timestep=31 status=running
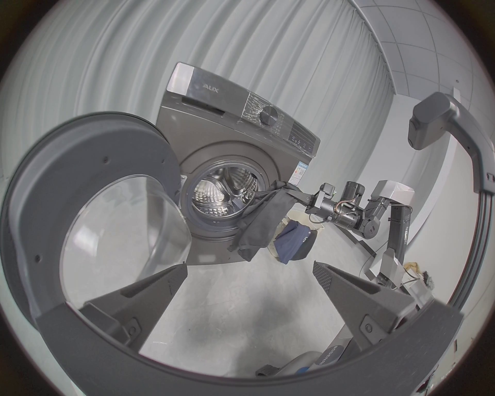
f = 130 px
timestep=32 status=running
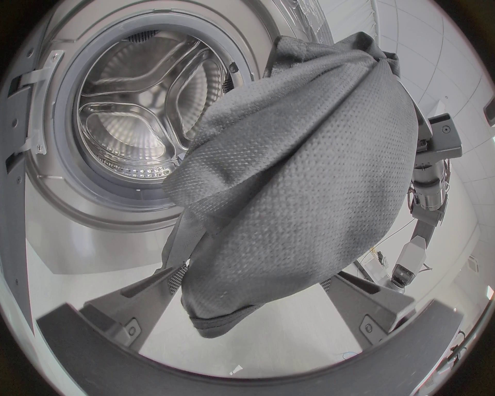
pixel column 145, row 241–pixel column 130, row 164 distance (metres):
0.275
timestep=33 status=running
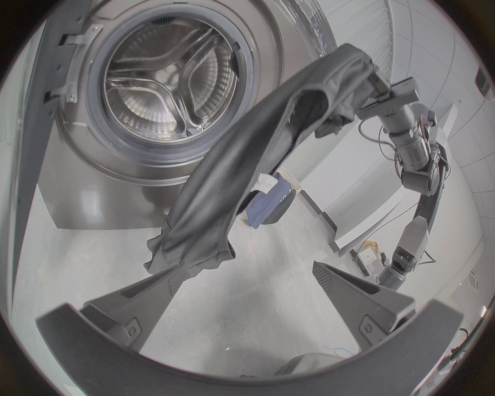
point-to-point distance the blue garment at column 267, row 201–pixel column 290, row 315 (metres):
0.597
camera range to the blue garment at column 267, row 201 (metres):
0.649
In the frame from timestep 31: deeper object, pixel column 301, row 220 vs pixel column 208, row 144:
pixel column 301, row 220
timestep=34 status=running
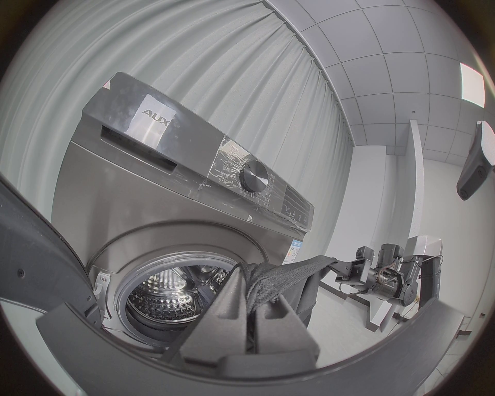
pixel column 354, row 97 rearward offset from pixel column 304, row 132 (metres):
0.231
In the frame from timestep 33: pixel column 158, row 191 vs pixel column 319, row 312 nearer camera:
pixel column 158, row 191
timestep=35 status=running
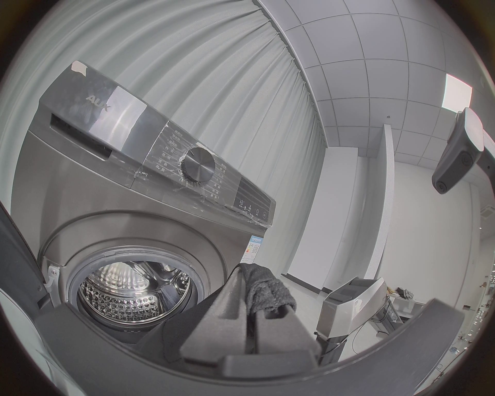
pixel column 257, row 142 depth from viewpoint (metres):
1.047
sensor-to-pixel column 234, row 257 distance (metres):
0.336
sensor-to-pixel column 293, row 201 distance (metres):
1.725
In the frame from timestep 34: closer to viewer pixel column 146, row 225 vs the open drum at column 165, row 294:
pixel column 146, row 225
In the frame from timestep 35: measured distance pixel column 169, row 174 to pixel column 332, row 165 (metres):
3.000
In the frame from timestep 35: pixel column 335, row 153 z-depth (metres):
2.486
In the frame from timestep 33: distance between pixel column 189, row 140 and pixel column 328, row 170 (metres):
2.361
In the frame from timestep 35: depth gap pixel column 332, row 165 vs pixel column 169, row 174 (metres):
2.252
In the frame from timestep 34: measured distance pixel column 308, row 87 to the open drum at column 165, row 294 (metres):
2.065
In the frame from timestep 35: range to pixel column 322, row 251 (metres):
2.016
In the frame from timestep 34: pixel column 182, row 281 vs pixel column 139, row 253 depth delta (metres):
0.332
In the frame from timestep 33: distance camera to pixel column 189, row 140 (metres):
0.333
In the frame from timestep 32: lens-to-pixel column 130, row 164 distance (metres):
0.355
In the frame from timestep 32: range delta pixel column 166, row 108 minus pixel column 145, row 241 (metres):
0.058
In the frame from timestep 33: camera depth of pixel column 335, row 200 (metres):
2.147
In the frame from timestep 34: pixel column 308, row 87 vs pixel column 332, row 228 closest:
pixel column 308, row 87
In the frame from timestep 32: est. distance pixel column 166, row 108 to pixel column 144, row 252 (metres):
0.437
